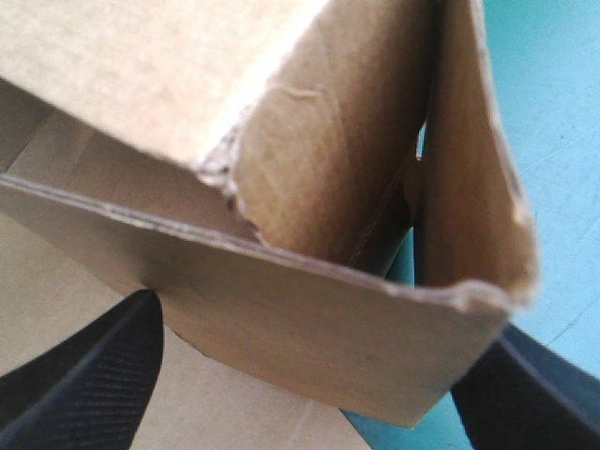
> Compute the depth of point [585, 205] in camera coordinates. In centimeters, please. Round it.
25cm.
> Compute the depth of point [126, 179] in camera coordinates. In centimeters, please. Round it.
31cm.
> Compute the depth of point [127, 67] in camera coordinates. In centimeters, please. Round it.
8cm.
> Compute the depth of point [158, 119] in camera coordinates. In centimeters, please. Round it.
7cm.
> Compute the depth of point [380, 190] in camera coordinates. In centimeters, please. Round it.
16cm.
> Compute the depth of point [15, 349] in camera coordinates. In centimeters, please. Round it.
28cm.
